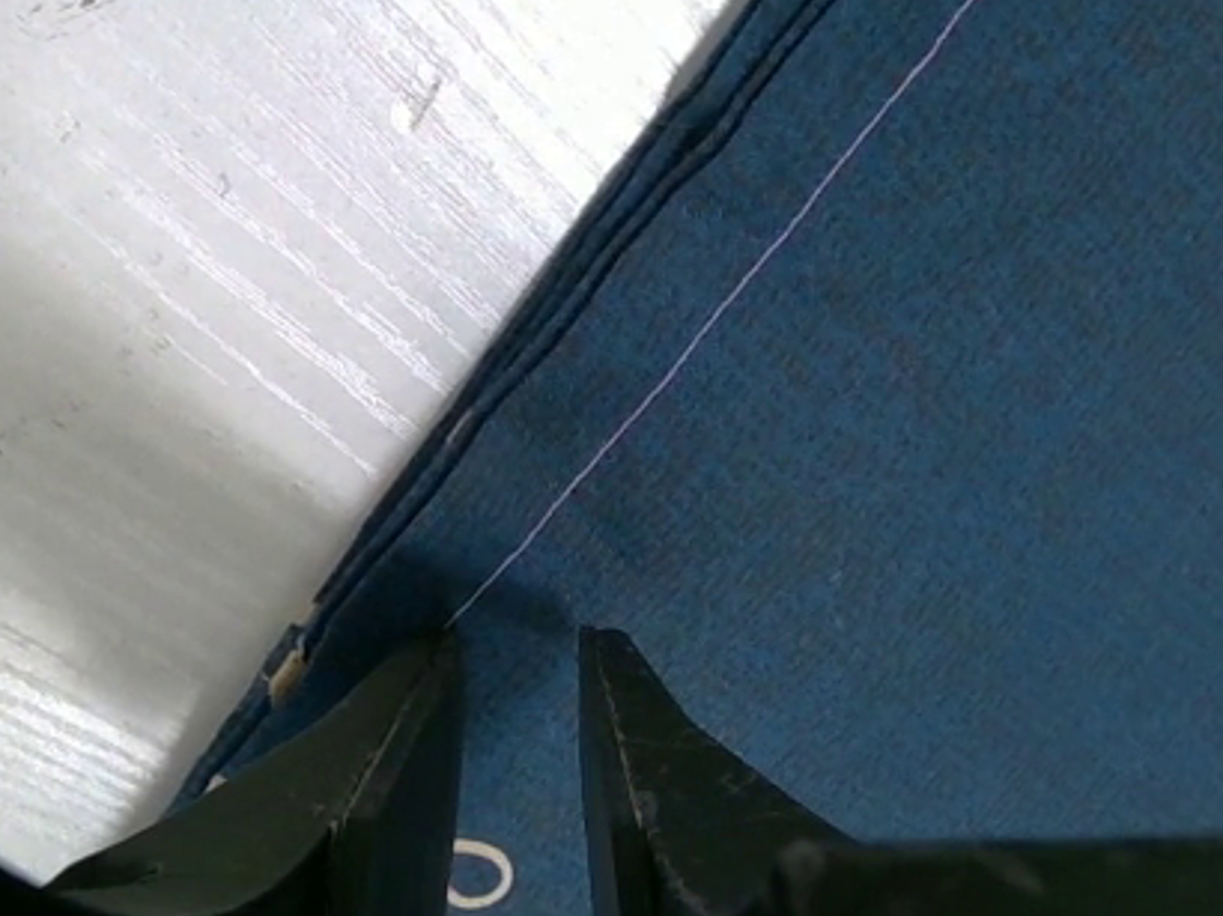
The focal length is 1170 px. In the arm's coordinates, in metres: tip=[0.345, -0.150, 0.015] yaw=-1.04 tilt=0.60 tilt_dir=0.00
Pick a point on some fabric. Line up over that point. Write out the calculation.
Fabric: at (1066, 505)
Going straight down, the gripper lands at: (514, 647)
Error right in the image: about 0.085 m
Error up in the image: about 0.009 m
Image right, in the arm's axes = (cos(yaw), sin(yaw)) = (cos(-1.04), sin(-1.04)) = (0.506, -0.862)
Image up, in the arm's axes = (-sin(yaw), cos(yaw)) = (0.862, 0.506)
Move = error right * image right + error up * image up = 0.085 * (0.506, -0.862) + 0.009 * (0.862, 0.506) = (0.051, -0.069) m
Target = tip + move = (0.345, -0.150) + (0.051, -0.069) = (0.396, -0.219) m
Distance to move = sqrt(0.051^2 + (-0.069)^2) = 0.086 m
Lined up already (within 0.02 m)? 0.086 >= 0.02, so no
